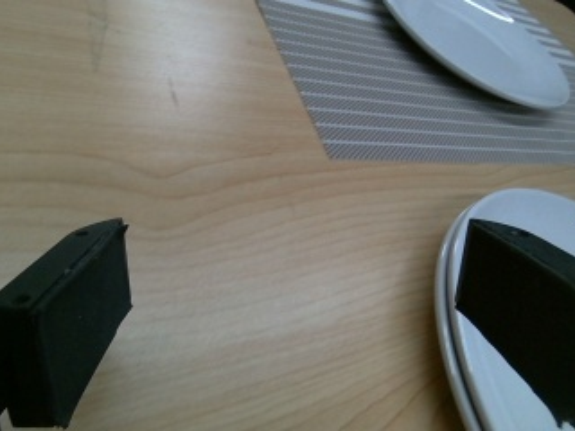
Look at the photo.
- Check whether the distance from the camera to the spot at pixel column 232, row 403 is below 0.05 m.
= no
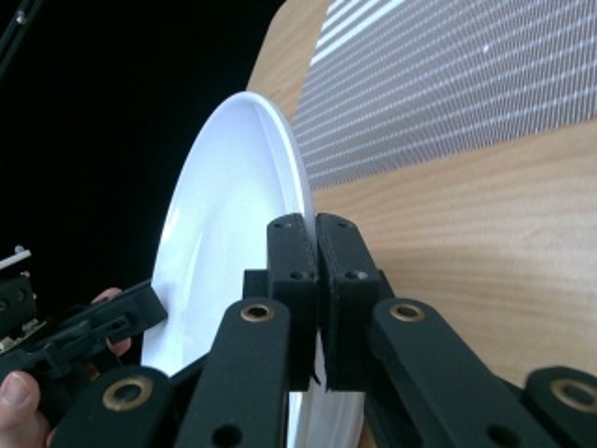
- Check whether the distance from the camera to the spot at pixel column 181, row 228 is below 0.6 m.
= yes
